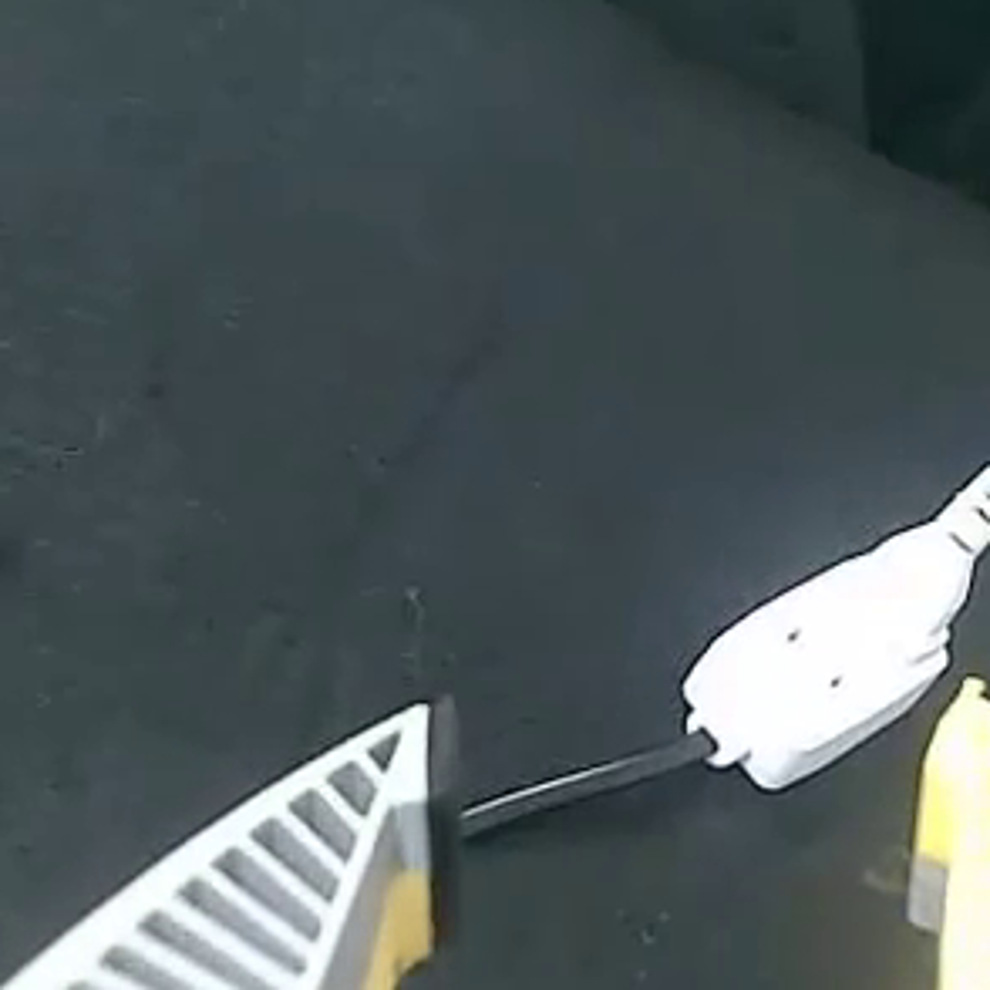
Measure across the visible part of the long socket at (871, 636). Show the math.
Actual size: about 2.8 cm
Endpoints: (829, 569), (908, 694)
Size in pixels = sqrt((908 - 829)^2 + (694 - 569)^2) = 148 px
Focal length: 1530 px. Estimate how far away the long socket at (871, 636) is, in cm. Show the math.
Distance = focal length * actual size / size in pixels = 1530 * 2.8 / 148 = 28.9 cm
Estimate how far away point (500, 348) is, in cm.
34.3
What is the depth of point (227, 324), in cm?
32.1
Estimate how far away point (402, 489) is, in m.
0.307
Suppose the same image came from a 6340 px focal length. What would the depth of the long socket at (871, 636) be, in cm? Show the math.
Distance = focal length * actual size / size in pixels = 6340 * 2.8 / 148 = 119.9 cm
